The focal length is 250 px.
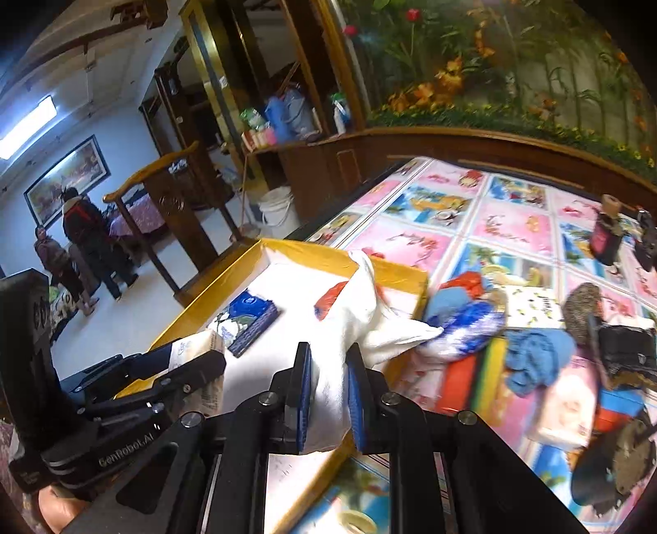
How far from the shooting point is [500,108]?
73.8 centimetres

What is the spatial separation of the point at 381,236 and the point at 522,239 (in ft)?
0.704

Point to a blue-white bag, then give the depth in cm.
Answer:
(468, 325), 16.4 cm

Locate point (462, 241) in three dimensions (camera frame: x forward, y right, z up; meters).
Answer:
(0.304, 0.189, 0.057)

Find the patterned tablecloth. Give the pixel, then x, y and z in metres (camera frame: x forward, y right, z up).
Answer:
(513,222), at (0.304, 0.296, 0.096)

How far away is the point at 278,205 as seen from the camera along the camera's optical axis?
1.854m

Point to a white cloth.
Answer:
[361,312]

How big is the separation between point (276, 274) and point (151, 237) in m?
3.720

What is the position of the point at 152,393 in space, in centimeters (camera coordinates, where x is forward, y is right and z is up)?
(10.2, -9.2, -5.9)

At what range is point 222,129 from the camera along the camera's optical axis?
186.4cm

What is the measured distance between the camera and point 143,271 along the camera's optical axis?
2653mm

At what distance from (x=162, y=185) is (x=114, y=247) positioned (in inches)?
110.09

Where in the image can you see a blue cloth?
(534, 357)

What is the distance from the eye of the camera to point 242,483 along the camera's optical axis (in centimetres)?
4.2

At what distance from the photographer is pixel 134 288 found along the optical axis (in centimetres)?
239.7

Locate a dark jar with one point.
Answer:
[608, 234]

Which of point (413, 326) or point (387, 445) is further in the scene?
point (413, 326)

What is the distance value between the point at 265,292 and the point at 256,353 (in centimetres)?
9.2

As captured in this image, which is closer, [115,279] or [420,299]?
[420,299]

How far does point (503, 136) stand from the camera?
2.499ft

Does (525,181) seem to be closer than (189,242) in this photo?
Yes

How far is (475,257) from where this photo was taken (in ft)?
0.906
